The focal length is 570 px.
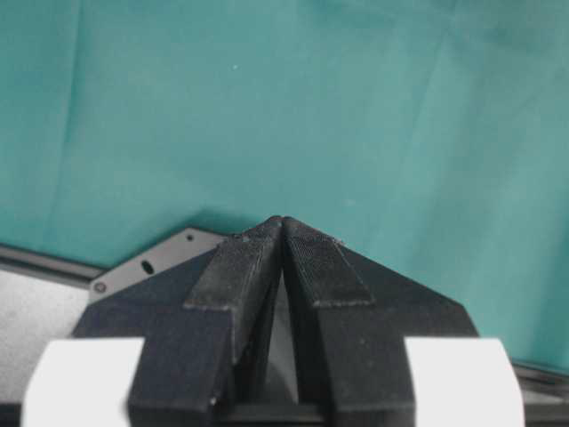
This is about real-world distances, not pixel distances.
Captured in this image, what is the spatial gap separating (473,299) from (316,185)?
151 mm

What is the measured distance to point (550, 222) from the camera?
0.409 metres

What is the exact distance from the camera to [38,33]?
344 millimetres

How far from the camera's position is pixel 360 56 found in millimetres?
361

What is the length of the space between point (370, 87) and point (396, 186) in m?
0.071

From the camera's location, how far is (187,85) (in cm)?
35.9

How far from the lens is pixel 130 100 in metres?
0.360

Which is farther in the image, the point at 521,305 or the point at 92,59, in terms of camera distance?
the point at 521,305

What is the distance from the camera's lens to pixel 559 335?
43.9 centimetres

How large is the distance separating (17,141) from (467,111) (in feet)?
0.972

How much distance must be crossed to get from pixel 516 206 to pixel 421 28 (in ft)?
0.475

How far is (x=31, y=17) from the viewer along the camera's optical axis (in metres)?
0.341

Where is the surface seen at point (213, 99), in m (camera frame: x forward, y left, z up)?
(0.363, 0.039, 0.071)

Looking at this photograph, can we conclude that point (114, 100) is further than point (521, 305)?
No

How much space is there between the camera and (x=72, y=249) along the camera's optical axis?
1.271ft

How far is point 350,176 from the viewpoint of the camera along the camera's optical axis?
1.264 ft

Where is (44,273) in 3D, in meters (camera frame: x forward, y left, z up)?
(0.387, 0.157, -0.044)

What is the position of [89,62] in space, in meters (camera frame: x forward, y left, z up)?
(0.351, 0.115, 0.091)

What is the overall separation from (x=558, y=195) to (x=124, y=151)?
0.304 m

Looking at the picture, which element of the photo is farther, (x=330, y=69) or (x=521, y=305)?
(x=521, y=305)

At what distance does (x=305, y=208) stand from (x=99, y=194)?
0.456ft
